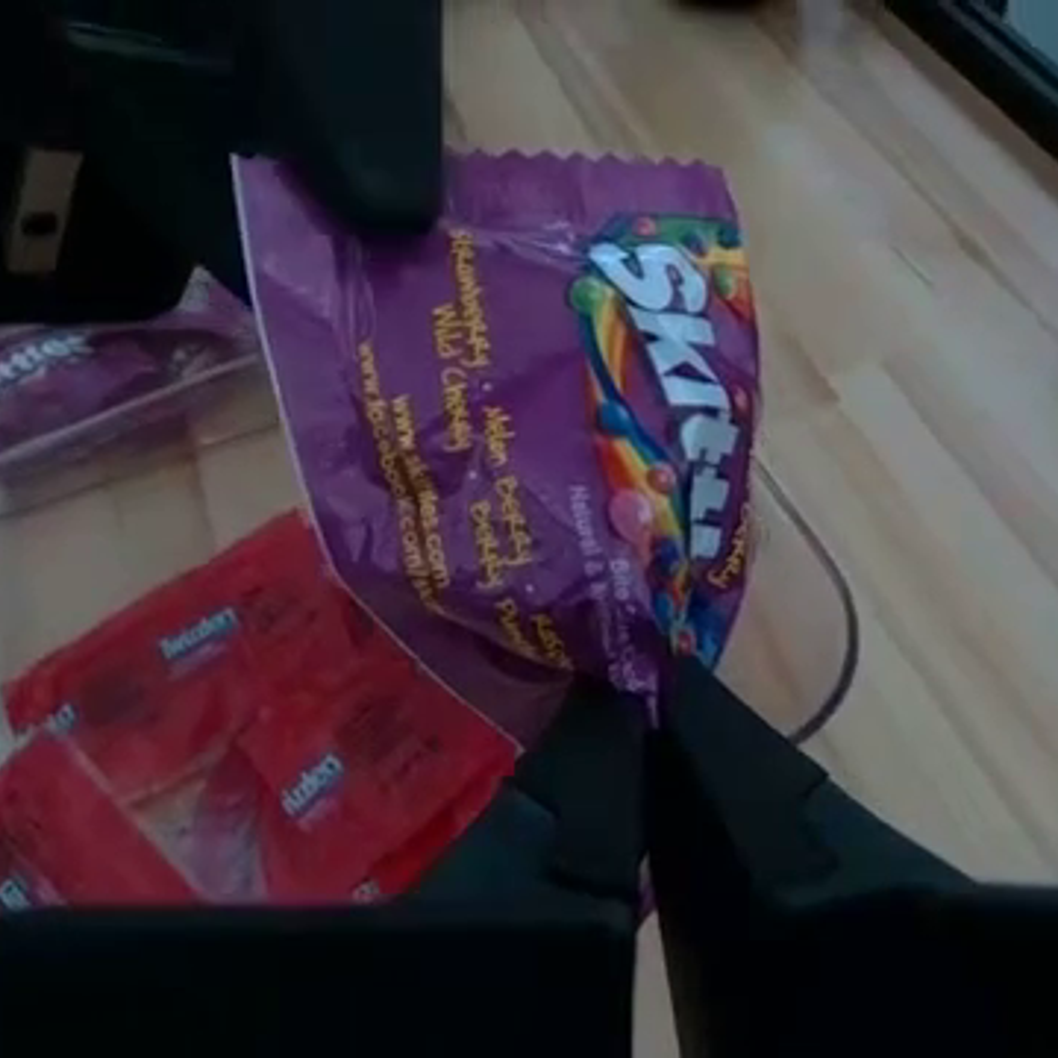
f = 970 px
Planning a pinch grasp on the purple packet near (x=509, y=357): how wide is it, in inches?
Approximately 1.9 inches.

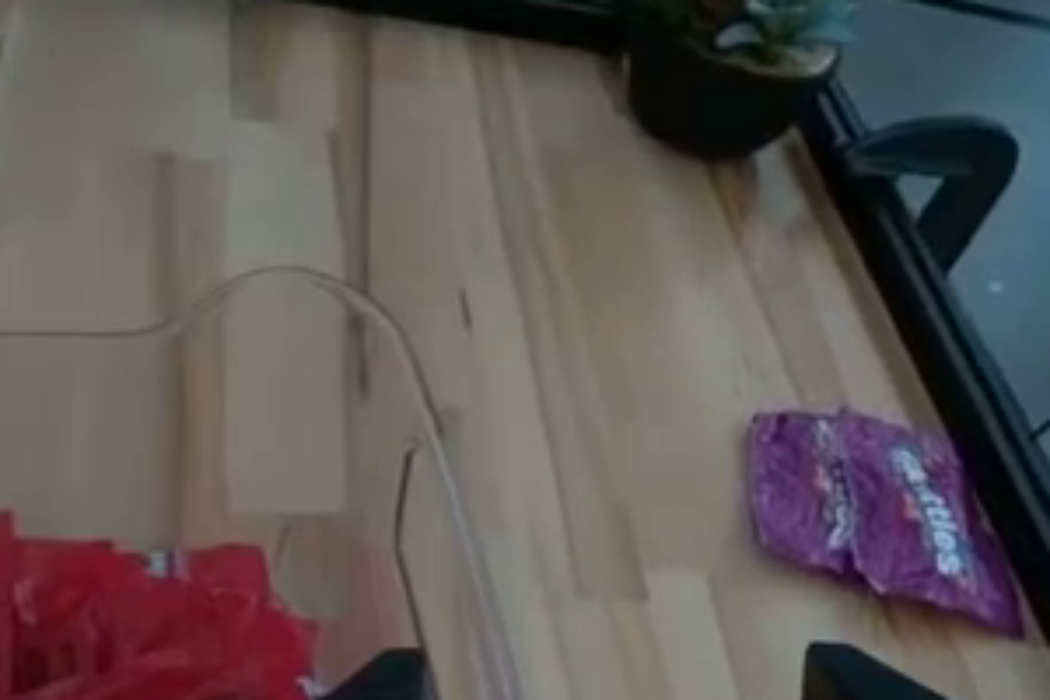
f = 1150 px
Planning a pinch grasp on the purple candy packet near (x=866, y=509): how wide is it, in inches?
Approximately 3.9 inches.

